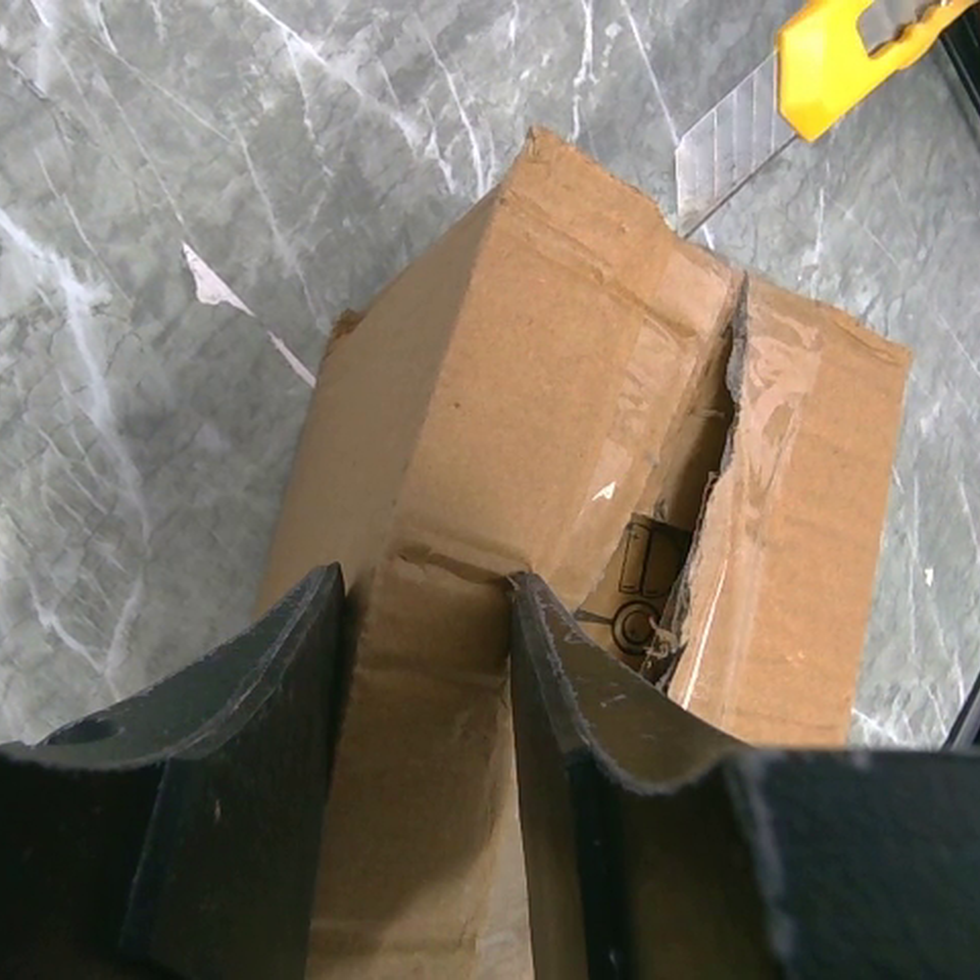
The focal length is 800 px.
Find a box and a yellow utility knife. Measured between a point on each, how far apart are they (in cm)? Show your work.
Box: at (525, 403), depth ≈ 14.4 cm
Yellow utility knife: at (842, 45), depth ≈ 14.9 cm
Gap across the image ≈ 9.1 cm
Depth gap = 14.9 - 14.4 = 0.5 cm
Straight-line distance = √(gap across the image² + depth gap²) = √(9.1² + 0.5²) = 9.1 cm
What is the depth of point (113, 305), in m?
0.239
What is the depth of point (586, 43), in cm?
32.1
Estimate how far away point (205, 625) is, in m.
0.250
